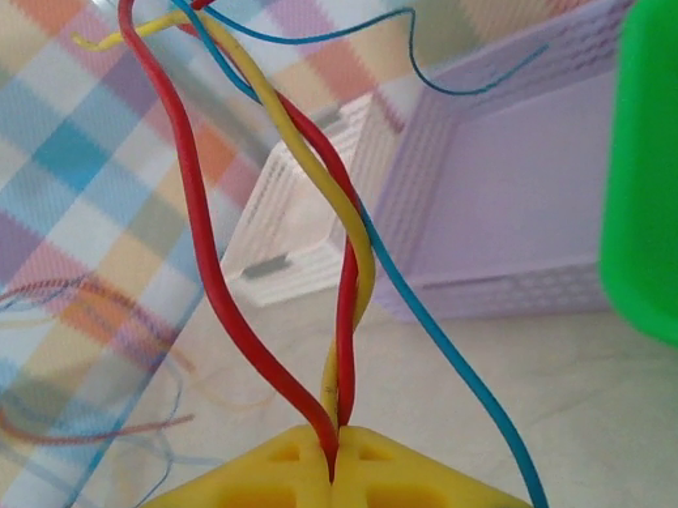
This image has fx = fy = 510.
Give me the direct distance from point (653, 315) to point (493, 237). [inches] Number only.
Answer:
9.9
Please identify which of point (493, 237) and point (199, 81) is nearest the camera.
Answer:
point (493, 237)
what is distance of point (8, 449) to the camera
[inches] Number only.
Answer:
28.4
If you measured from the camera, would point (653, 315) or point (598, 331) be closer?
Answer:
point (653, 315)
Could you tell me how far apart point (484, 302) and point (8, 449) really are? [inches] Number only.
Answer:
27.9
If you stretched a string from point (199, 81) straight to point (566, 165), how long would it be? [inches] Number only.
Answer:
26.5
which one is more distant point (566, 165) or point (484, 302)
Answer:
point (566, 165)
